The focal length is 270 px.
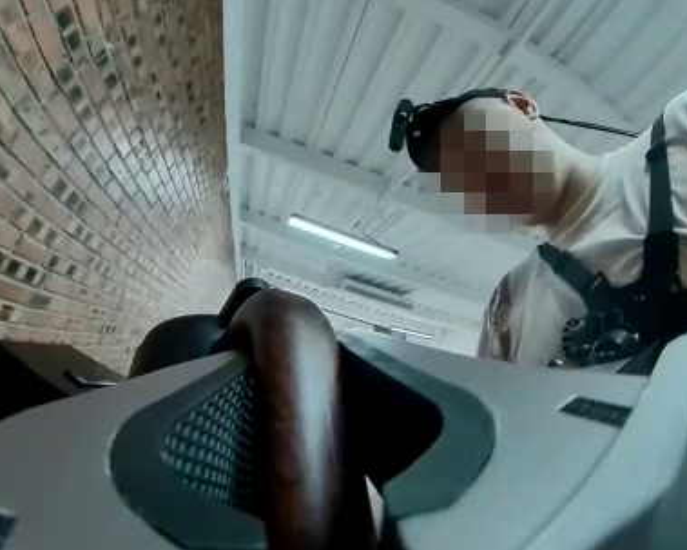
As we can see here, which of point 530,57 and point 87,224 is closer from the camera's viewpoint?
point 87,224

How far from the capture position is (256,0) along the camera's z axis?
98.7cm

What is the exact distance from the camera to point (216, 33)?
799 mm

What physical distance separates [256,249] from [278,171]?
2.803 m

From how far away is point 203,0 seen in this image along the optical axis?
582 millimetres

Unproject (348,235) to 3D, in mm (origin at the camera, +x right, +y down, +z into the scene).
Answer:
(61, -409, 2856)

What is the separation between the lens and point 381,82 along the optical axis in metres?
1.474

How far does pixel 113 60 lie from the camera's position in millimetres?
403

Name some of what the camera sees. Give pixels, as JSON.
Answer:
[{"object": "handle", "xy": [289, 445]}]

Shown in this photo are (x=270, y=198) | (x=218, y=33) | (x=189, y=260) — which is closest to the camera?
(x=218, y=33)

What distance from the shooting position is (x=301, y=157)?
2.201 m

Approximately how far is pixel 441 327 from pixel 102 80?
678.6 centimetres

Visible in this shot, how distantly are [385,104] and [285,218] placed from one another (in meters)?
2.413

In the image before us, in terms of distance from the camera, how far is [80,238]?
631mm

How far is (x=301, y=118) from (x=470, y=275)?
3539mm

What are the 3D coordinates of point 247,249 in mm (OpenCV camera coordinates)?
(-1901, -453, 5242)

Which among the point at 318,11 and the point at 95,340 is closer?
the point at 95,340

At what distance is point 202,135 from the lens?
120.5 cm
